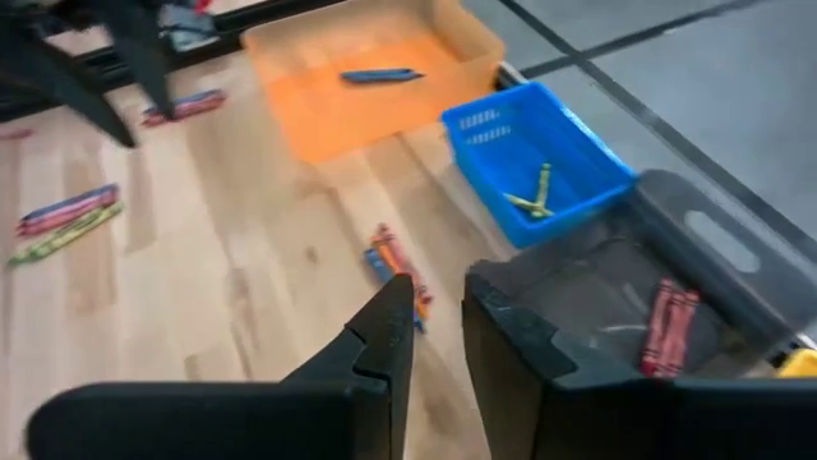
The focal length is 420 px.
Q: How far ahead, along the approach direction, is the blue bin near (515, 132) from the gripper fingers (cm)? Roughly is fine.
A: The forward offset of the blue bin near (515, 132) from the gripper's fingertips along the gripper's pointing direction is 36 centimeters.
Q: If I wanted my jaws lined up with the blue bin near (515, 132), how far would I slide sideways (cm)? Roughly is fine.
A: I need to move sideways to line up with the blue bin near (515, 132), and the move is 11 centimeters right.
